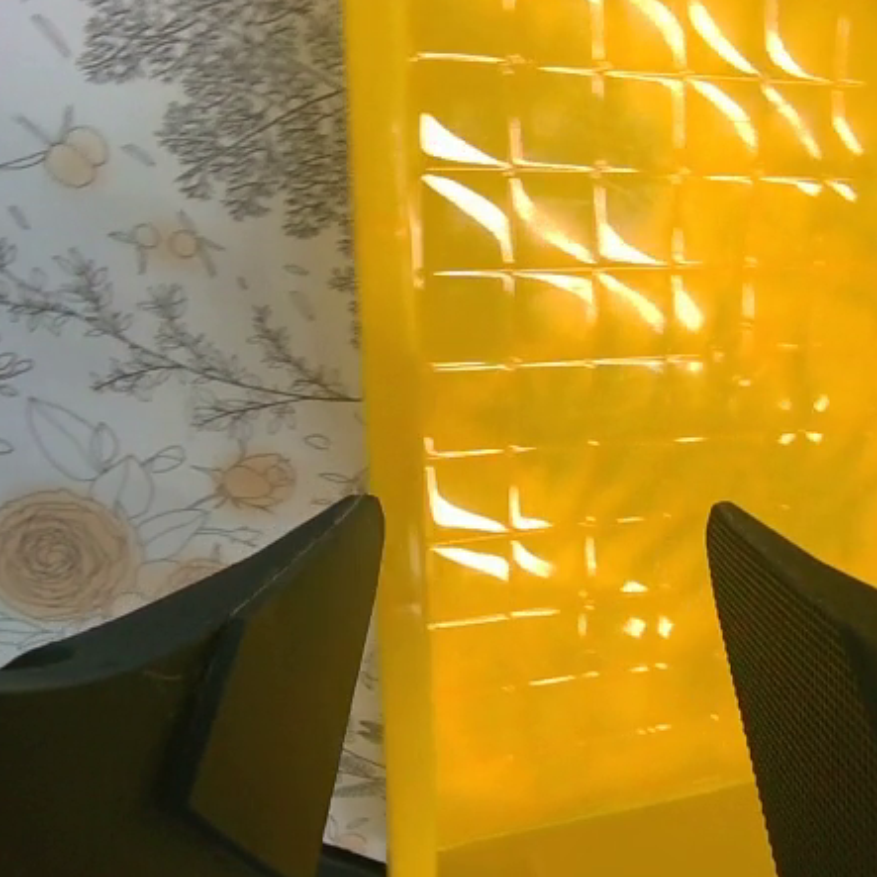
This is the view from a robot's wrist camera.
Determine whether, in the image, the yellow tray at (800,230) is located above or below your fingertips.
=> above
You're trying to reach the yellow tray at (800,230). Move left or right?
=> right
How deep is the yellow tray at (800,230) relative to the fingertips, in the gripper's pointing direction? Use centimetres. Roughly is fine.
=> 12
